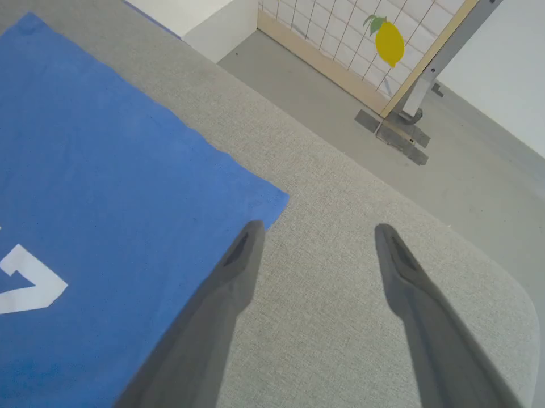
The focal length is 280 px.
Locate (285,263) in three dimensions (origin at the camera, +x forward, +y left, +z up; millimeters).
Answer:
(280, -13, -60)

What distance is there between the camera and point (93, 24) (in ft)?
1.158

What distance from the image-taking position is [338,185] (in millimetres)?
329

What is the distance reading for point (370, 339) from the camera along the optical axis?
26.7cm

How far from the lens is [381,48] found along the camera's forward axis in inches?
26.70

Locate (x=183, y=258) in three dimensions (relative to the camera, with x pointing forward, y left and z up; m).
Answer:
(0.266, 0.079, -0.050)

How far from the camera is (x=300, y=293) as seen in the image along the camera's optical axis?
27.1 centimetres

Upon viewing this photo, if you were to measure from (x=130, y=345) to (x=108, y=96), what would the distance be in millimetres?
248

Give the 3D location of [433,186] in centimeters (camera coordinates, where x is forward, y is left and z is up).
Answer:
(80.6, -49.3, 5.3)

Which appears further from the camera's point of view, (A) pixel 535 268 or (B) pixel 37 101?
(A) pixel 535 268

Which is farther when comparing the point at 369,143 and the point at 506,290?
the point at 369,143

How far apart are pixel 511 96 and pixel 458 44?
0.236 m

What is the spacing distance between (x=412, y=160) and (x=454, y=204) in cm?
18.5

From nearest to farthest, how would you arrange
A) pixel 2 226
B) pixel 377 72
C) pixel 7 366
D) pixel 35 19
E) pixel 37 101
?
1. pixel 7 366
2. pixel 2 226
3. pixel 37 101
4. pixel 35 19
5. pixel 377 72

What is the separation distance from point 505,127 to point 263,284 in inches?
37.87

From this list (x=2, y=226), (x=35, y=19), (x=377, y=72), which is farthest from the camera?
(x=377, y=72)

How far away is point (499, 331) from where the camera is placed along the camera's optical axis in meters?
0.298

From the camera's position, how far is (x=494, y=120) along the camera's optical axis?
803 mm

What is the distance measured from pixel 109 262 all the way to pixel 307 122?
66.9cm

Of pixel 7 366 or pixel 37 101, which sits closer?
pixel 7 366

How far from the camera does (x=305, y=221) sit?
0.302m

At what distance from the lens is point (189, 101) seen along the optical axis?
334 millimetres

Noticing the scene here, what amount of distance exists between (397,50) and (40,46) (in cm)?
68.4
